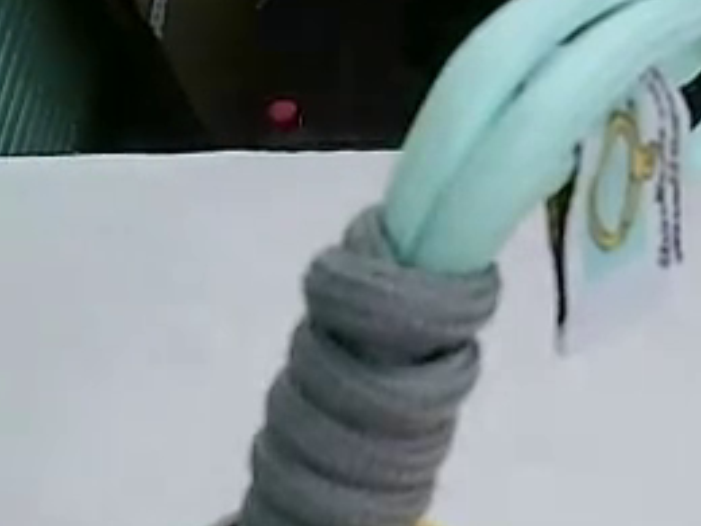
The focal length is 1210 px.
Next: depth of point x=152, y=114 minus depth of point x=28, y=333. (Unit: millimetres) Reply in plain English.
The difference in camera distance, point x=152, y=114 minus point x=28, y=333, is 855 mm.

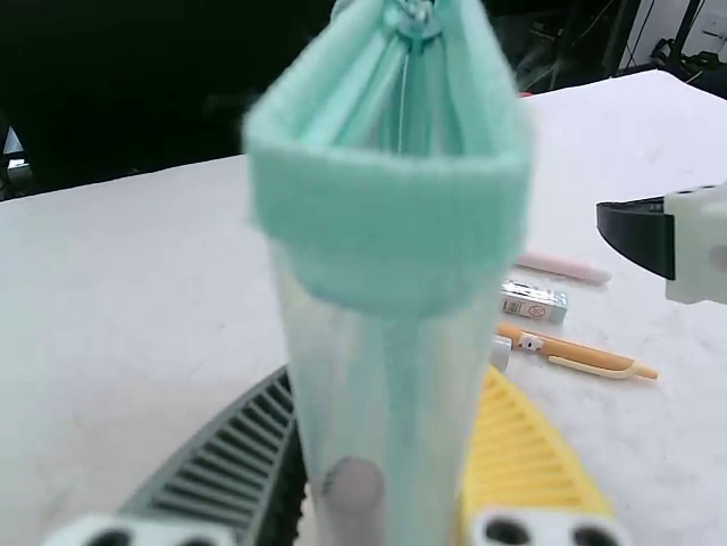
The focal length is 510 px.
Next: depth of point x=539, y=146 minus depth of point x=52, y=518. (Unit: millimetres) Reply in plain English.
The difference in camera distance, point x=539, y=146 minus point x=52, y=518, is 287 mm.

